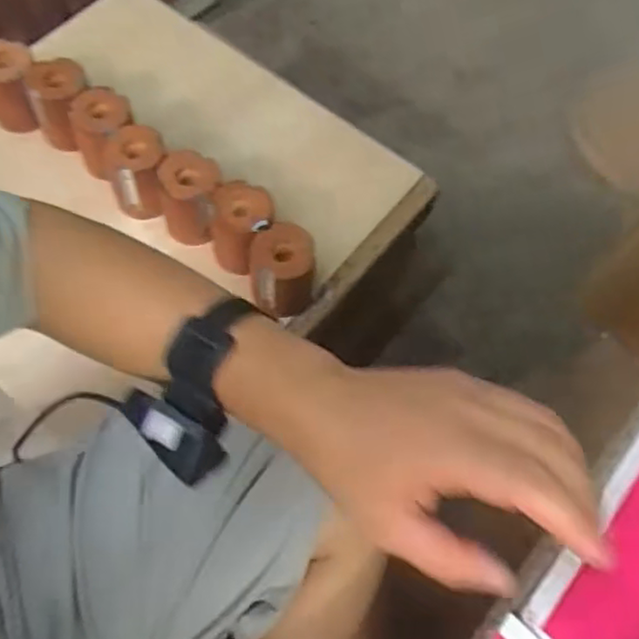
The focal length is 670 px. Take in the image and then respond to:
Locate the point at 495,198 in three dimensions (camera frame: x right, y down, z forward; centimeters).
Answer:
(37.2, -25.7, 142.8)

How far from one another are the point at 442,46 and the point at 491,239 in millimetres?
498

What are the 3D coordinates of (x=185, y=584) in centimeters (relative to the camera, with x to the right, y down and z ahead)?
(-10.7, 21.0, 53.3)

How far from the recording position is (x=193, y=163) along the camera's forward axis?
820 mm

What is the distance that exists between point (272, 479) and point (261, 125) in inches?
23.64

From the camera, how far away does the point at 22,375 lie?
79.6 centimetres

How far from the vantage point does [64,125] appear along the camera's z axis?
842 millimetres

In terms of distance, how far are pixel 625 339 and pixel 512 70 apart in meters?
0.676

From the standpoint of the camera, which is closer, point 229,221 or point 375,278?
point 229,221

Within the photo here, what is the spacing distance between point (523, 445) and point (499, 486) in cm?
2.4

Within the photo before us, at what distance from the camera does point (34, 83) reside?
33.15 inches

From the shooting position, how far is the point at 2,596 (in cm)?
49.5

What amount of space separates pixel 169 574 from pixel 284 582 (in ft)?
0.300

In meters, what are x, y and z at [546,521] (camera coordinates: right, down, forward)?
(0.099, 0.088, 0.297)

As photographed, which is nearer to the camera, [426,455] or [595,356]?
[426,455]

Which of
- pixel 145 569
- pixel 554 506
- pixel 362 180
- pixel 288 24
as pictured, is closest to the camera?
pixel 554 506

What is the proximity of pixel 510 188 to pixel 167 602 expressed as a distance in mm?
1137

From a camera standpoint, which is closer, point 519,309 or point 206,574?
point 206,574

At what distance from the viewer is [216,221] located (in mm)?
811

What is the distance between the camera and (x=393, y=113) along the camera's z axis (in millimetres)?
1546

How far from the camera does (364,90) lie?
1587 mm

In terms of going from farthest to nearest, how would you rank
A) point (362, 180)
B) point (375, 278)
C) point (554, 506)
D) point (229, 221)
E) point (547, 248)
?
point (547, 248) → point (375, 278) → point (362, 180) → point (229, 221) → point (554, 506)

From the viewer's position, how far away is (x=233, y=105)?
976 mm
